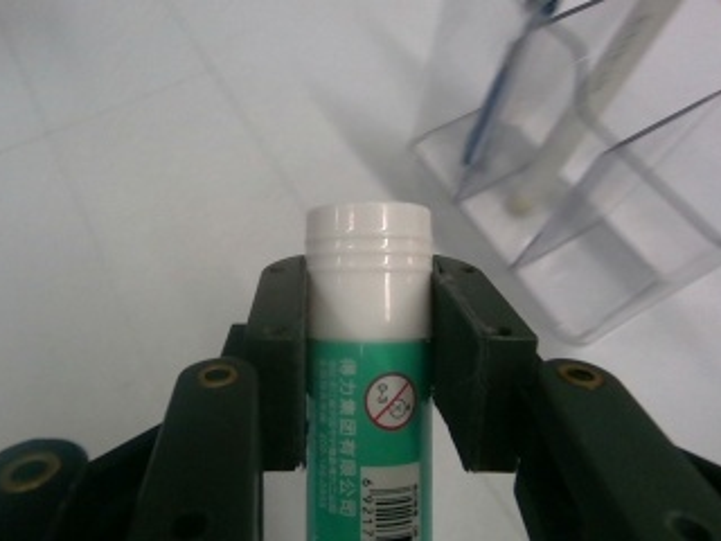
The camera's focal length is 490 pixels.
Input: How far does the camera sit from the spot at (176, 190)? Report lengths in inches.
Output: approximately 9.1 in
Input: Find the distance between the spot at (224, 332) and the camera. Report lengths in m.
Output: approximately 0.201 m
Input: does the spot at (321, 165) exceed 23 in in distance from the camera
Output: no
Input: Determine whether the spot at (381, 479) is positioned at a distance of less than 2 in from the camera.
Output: no
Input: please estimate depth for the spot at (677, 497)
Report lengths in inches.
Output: approximately 2.0 in
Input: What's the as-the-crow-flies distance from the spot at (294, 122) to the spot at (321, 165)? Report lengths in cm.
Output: approximately 3.1 cm
